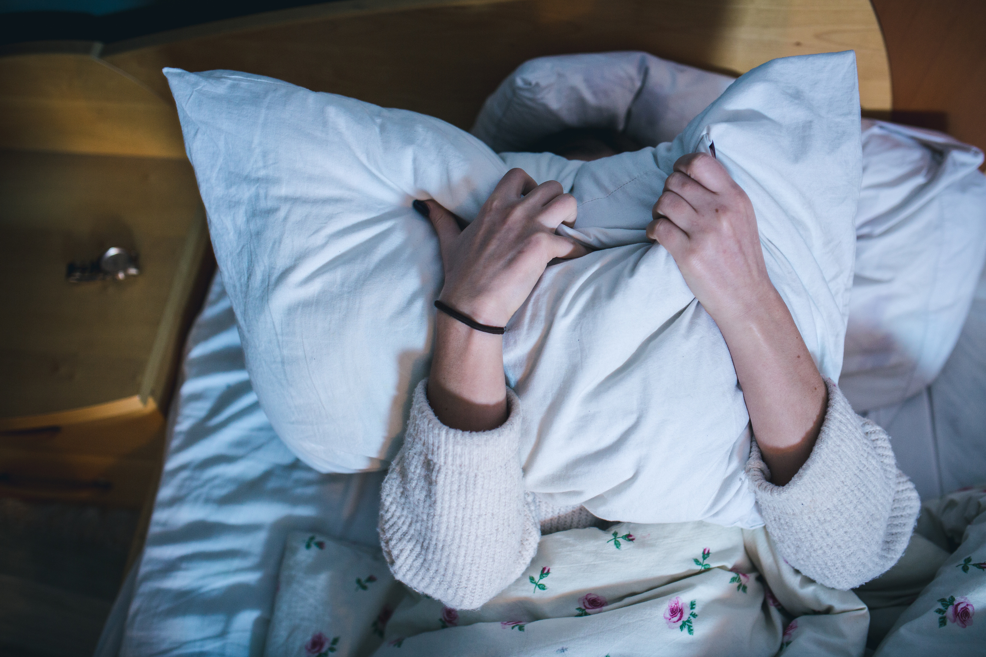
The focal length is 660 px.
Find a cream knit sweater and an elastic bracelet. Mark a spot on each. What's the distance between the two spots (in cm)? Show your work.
Cream knit sweater: at (506, 522), depth ≈ 57.7 cm
Elastic bracelet: at (468, 319), depth ≈ 54.5 cm
Gap in the image plane ≈ 18.0 cm
Depth gap = 57.7 - 54.5 = 3.2 cm
Straight-line distance = √(gap in the image plane² + depth gap²) = √(18.0² + 3.2²) = 18.3 cm
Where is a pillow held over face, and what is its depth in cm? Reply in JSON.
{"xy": [580, 318], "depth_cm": 55.3}
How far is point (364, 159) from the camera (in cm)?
61.8
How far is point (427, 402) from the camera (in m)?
0.569
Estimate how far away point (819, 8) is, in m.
0.795
